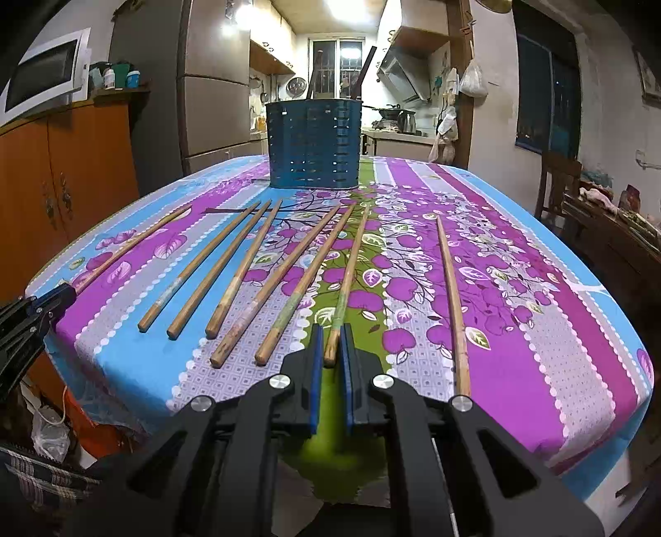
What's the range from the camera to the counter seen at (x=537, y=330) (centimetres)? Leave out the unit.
13

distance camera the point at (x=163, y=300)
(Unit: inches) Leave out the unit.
6

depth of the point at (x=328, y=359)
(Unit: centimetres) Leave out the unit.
12

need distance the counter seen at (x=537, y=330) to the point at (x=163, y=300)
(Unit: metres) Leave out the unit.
0.27

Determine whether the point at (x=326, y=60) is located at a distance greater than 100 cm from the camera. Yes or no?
yes

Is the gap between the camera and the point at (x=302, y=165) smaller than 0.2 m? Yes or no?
no

